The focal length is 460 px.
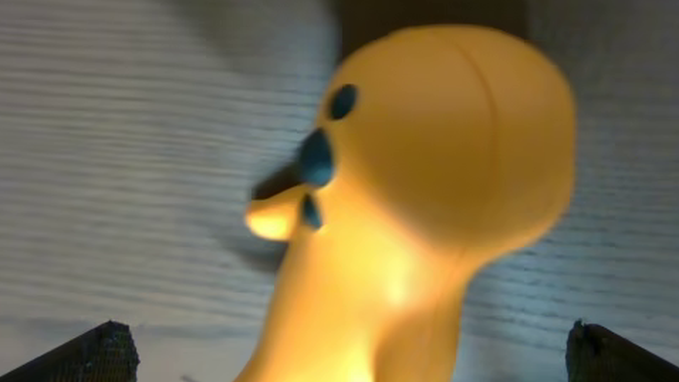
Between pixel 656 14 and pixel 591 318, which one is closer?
pixel 656 14

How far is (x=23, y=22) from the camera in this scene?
0.506 feet

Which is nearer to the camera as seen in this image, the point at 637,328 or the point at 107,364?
the point at 107,364

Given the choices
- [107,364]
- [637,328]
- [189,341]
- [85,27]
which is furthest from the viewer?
[189,341]

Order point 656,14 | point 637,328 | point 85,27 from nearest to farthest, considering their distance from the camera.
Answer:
point 656,14, point 85,27, point 637,328

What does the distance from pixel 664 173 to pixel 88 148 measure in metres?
0.202

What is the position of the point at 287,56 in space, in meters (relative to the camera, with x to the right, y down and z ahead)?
(-0.017, -0.043, 0.148)

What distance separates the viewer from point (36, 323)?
220 millimetres

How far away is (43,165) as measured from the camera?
179mm

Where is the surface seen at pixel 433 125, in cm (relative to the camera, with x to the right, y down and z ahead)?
(1.9, -1.3, 9.2)

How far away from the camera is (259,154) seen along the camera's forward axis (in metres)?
0.165

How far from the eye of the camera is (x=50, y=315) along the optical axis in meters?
0.217

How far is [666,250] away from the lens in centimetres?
16.0

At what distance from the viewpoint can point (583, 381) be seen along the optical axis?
89mm

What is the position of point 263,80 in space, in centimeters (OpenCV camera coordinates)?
(-2.5, -3.7, 15.2)

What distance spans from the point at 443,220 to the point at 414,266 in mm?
14

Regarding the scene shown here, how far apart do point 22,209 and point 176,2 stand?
0.372 feet

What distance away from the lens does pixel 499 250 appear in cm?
10.2

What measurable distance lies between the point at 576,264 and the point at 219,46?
0.147m

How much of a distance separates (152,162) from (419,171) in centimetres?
11.6

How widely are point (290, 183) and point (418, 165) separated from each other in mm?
83

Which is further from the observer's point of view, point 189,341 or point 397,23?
point 189,341

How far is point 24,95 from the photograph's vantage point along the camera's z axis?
0.167 metres
